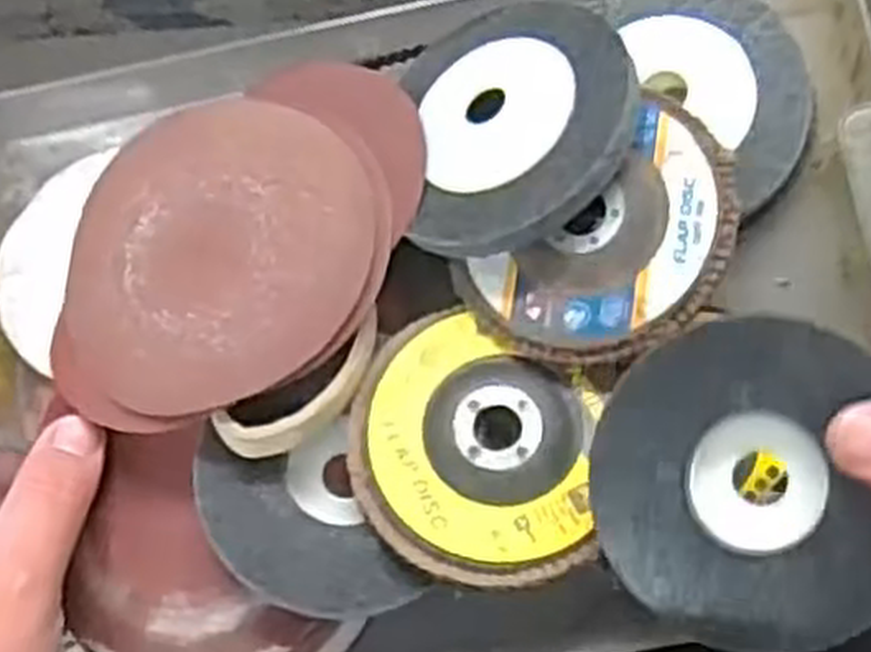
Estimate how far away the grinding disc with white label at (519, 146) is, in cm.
38.1
